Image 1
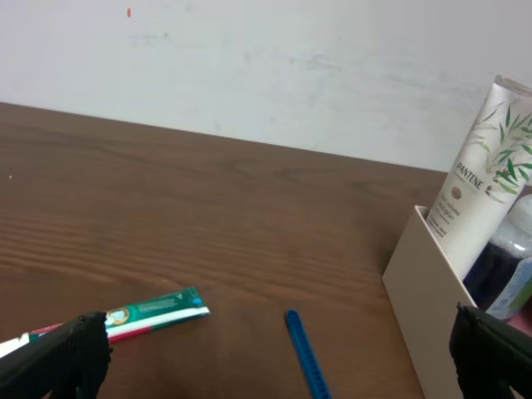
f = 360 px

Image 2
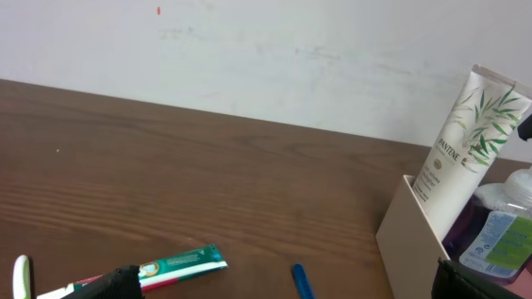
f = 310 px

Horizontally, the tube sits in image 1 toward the right.
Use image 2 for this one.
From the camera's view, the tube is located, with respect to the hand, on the right.
